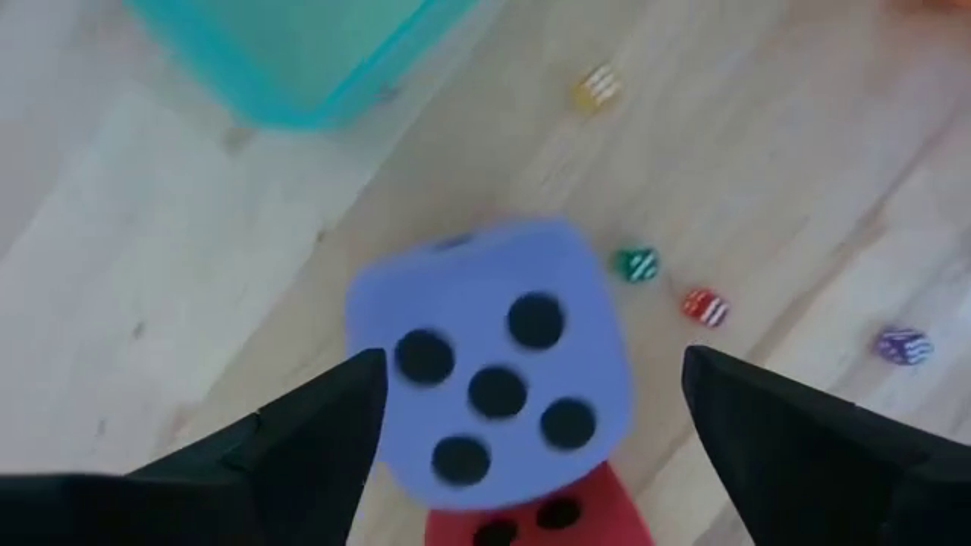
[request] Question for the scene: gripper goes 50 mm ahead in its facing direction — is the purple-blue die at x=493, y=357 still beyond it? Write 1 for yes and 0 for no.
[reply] 0
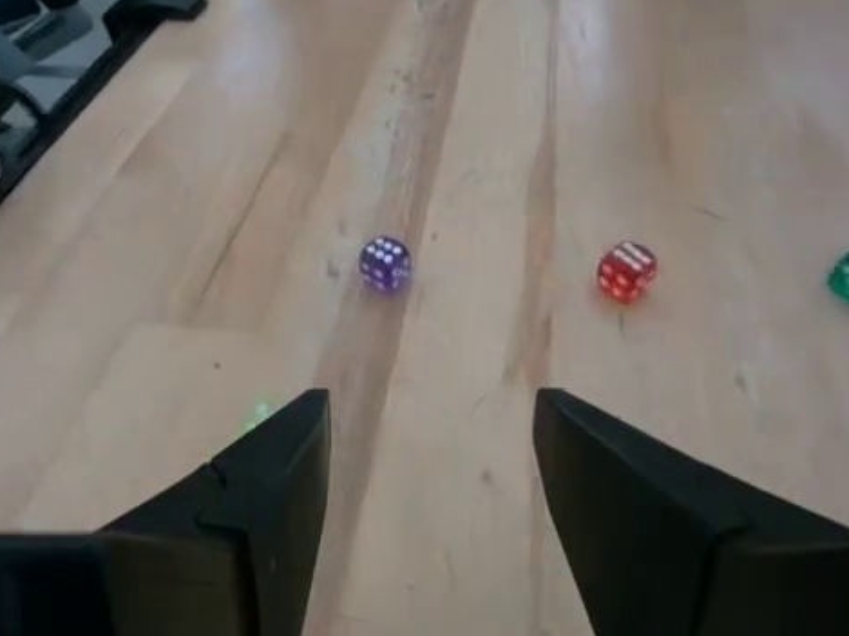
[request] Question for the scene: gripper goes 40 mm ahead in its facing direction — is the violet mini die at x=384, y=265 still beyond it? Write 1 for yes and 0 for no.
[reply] 1
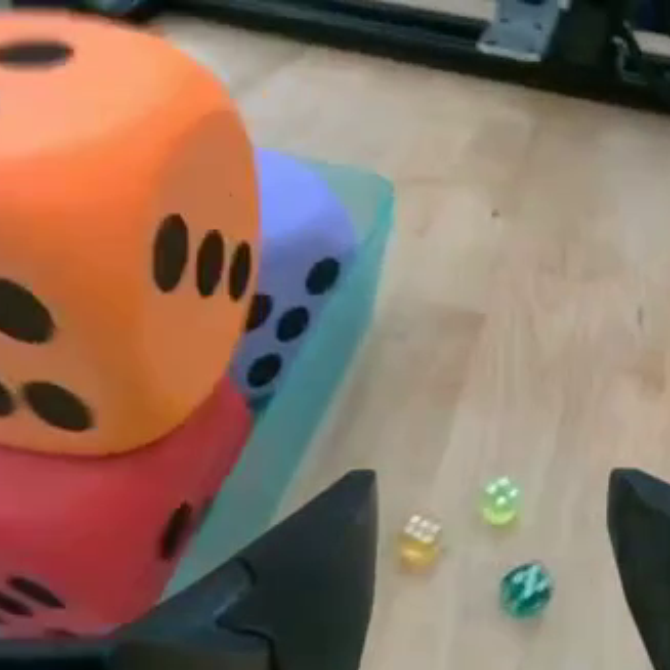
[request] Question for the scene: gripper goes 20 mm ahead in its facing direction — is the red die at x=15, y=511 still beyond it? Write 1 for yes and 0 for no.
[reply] 1
